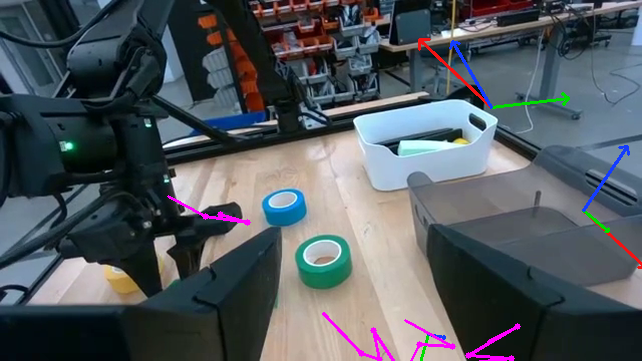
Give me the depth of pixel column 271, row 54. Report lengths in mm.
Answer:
The photo places pixel column 271, row 54 at a depth of 619 millimeters.
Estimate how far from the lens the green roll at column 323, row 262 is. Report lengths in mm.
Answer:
The estimated depth of the green roll at column 323, row 262 from the camera is 356 millimeters.
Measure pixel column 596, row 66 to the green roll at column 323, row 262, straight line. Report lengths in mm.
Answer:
Pixel column 596, row 66 and the green roll at column 323, row 262 sit about 4552 millimeters from each other.
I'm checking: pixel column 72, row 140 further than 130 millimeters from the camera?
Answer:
yes
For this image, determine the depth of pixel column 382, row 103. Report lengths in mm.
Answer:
The camera depth at pixel column 382, row 103 is 831 millimeters.
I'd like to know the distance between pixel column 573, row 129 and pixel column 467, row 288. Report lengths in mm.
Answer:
Straight-line distance, pixel column 573, row 129 to pixel column 467, row 288: 2975 millimeters.
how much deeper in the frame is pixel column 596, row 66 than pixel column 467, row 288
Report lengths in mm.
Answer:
The extra depth of pixel column 596, row 66 over pixel column 467, row 288 is 3426 millimeters.
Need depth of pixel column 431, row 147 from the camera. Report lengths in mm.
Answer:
The distance between the lens and pixel column 431, row 147 is 483 millimeters.
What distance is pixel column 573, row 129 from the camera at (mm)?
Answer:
The camera is separated from pixel column 573, row 129 by 2387 millimeters.
